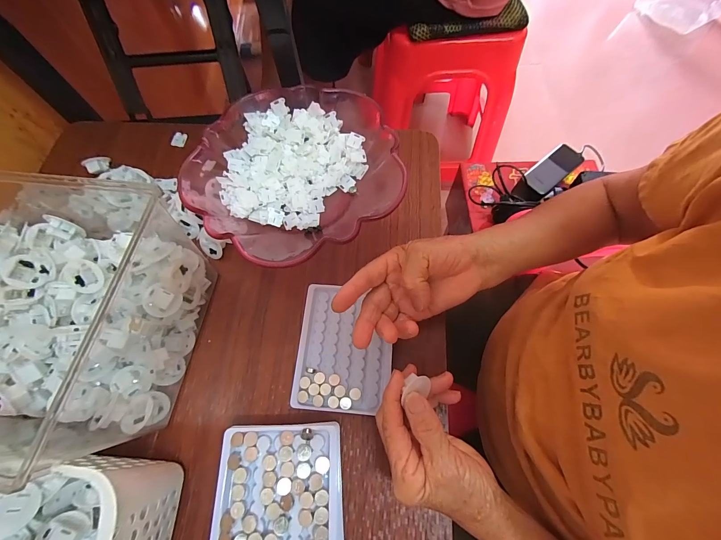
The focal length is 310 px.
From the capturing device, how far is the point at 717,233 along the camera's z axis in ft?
0.617

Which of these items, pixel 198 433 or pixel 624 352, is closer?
pixel 624 352

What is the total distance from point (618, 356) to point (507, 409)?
136mm

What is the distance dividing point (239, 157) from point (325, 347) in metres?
0.271

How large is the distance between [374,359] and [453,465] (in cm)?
12.1

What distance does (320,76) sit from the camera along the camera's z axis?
0.824m

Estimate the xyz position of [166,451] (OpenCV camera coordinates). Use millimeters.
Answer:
(-191, 179, 302)

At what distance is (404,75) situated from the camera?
2.289ft

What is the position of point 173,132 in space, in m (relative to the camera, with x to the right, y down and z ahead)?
(-0.277, -0.204, 0.456)

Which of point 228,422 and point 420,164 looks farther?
point 420,164

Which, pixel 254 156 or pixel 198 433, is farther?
pixel 254 156

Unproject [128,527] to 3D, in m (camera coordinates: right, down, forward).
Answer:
(-0.161, 0.179, 0.213)

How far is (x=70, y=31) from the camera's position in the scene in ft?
1.910

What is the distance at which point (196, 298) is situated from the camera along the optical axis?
0.329 metres

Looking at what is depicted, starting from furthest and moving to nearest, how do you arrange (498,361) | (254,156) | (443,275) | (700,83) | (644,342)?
(700,83) → (254,156) → (498,361) → (443,275) → (644,342)

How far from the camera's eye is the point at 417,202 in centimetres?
39.9

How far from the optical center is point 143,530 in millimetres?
227

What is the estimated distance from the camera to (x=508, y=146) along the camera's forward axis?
144.3cm

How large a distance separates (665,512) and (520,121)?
1571 millimetres

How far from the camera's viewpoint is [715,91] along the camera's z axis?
1.328 metres

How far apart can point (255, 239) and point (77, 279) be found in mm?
165

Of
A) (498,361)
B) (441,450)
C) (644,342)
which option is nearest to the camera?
(644,342)

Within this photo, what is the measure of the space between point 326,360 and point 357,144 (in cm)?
27.4
